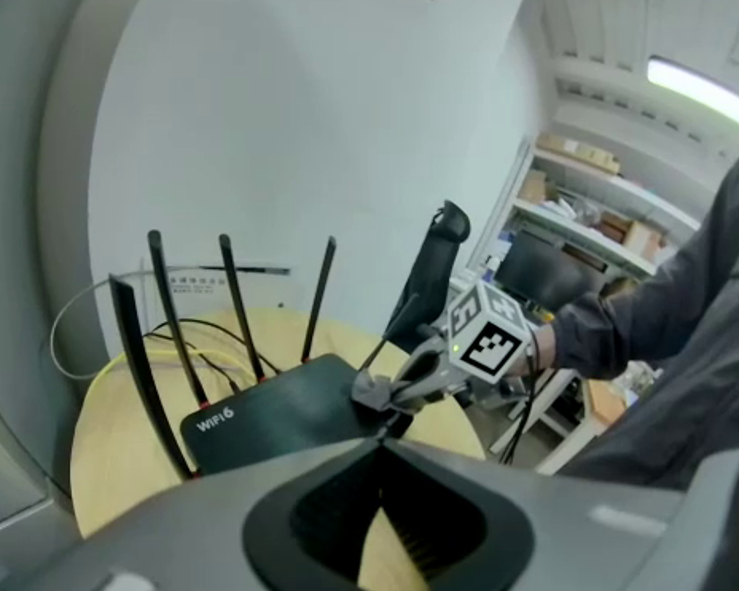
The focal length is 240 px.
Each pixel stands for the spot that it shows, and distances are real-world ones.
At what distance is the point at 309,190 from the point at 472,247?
4.595ft

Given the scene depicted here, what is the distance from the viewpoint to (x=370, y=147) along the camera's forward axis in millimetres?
574

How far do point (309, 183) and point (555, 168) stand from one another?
194.5 cm

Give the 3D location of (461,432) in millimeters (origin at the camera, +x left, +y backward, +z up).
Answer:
(-158, -353, -232)

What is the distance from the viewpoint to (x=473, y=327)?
221 millimetres

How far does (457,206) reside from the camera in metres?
1.070

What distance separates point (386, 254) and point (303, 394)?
608 millimetres

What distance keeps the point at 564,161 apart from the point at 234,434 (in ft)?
7.112

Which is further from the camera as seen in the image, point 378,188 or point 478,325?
point 378,188

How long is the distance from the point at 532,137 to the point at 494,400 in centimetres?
198.3

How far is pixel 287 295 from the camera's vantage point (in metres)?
0.561

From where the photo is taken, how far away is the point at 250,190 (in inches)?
17.00

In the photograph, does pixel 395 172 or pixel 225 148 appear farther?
pixel 395 172

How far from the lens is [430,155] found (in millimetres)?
751

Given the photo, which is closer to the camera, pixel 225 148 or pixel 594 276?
pixel 225 148

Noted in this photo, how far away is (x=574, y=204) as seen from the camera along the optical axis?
65.38 inches

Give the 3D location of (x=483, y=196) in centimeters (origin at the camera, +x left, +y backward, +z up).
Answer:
(-64.7, -128.6, 58.5)

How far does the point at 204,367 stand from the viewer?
12.23 inches

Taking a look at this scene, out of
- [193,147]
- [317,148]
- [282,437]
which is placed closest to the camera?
[282,437]

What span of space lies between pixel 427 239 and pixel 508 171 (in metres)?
1.081

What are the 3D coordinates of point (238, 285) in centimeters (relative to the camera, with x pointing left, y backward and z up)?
(12.8, -22.0, 1.2)

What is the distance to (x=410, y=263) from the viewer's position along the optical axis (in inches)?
37.00

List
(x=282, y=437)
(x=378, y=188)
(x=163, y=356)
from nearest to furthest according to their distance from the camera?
(x=282, y=437), (x=163, y=356), (x=378, y=188)
